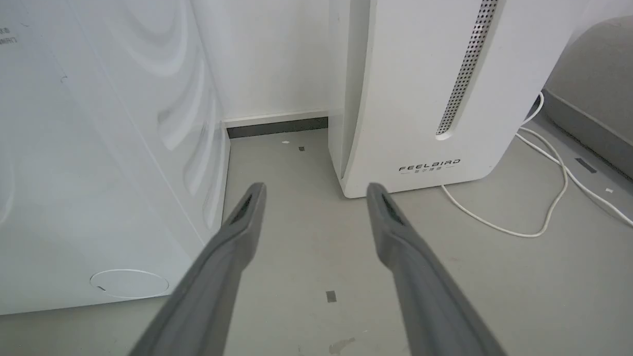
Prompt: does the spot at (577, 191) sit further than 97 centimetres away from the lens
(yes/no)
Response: no

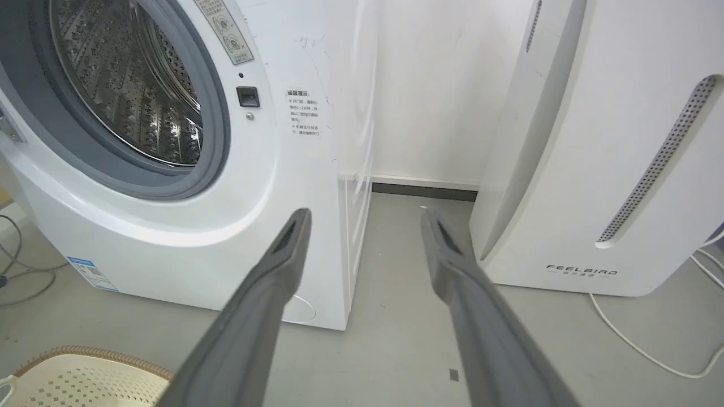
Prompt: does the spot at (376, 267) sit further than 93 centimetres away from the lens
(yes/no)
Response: no

